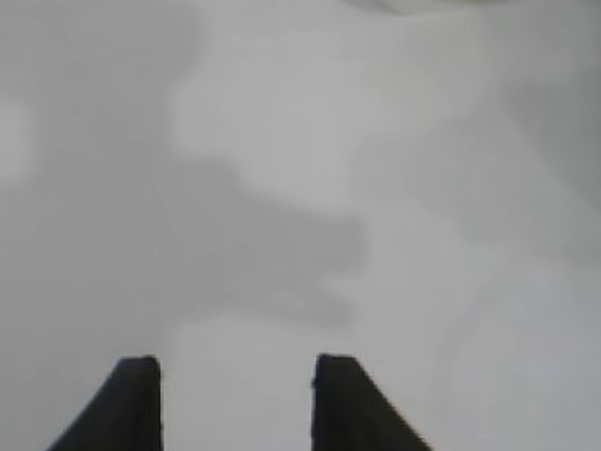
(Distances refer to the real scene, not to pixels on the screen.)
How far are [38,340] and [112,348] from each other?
0.091 ft

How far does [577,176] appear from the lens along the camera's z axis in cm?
32.2

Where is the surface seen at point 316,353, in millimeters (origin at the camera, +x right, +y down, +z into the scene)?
(6, 49, 325)

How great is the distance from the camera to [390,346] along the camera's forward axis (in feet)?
1.07

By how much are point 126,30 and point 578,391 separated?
8.59 inches

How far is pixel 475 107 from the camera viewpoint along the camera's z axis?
315 millimetres

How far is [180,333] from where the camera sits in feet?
1.04

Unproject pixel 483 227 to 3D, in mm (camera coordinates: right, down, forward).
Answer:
(68, 1, 322)

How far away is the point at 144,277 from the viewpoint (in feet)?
1.03

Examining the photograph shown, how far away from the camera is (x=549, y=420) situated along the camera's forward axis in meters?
0.34

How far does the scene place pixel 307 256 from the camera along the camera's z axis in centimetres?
31.8

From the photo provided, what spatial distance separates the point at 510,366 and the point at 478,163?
80 mm

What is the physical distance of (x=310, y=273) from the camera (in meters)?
0.32

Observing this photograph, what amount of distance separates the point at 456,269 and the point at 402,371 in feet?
0.14

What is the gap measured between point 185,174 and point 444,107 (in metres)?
0.10

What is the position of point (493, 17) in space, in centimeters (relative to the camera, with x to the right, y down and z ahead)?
(6.9, -7.4, 31.0)

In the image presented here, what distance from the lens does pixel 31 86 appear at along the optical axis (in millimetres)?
299

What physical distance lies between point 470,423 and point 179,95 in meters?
0.17
